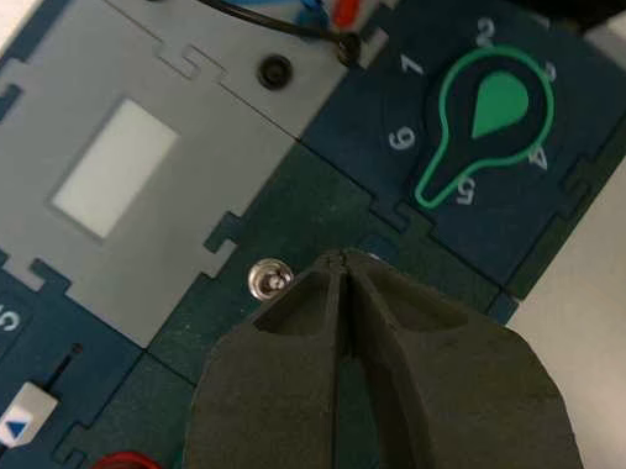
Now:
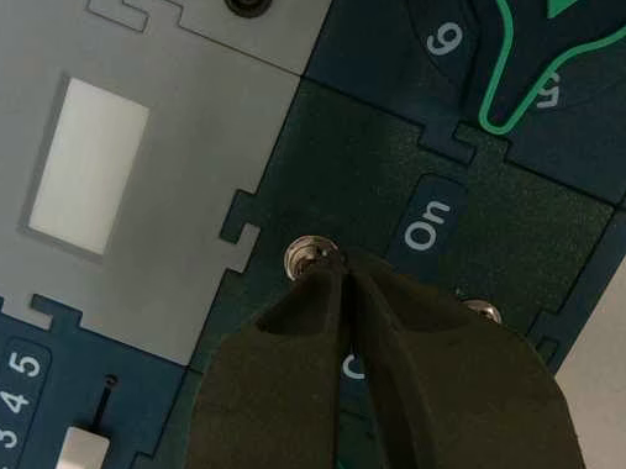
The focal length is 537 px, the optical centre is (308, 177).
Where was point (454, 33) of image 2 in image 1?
[409, 136]
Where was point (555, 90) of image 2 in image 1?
[470, 192]
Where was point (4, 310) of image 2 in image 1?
[5, 266]
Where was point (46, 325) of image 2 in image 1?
[36, 287]
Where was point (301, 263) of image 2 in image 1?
[262, 280]
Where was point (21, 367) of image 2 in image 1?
[1, 320]
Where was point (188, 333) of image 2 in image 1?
[154, 321]
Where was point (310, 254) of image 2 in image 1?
[271, 274]
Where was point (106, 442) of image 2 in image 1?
[55, 403]
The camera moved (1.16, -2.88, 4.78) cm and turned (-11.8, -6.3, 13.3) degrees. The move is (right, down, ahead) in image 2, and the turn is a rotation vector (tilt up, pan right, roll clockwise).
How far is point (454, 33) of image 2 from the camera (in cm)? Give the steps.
Match in image 1: (409, 136)
Lens distortion: small
Without the rotation = (409, 136) rotated by (11.8, 6.3, -13.3) degrees = (451, -12)
Parallax in y = -12 - 33 = -45 px
Pixels from centre = -12 - 177 = -189 px
Depth = (focal length * move down - pixels from centre * move ahead) / parallax = (537 * (-2.88) - (-189) * 4.78) / (-45) = (-1546.56 - (-903.42)) / (-45) = -643.14 / (-45) = 14.3 cm
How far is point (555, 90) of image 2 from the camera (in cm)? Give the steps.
Match in image 1: (470, 192)
Lens distortion: small
Without the rotation = (470, 192) rotated by (11.8, 6.3, -13.3) degrees = (527, 32)
Parallax in y = 32 - 90 = -58 px
Pixels from centre = 32 - 177 = -145 px
Depth = (focal length * move down - pixels from centre * move ahead) / parallax = (537 * (-2.88) - (-145) * 4.78) / (-58) = (-1546.56 - (-693.1)) / (-58) = -853.46 / (-58) = 14.7 cm
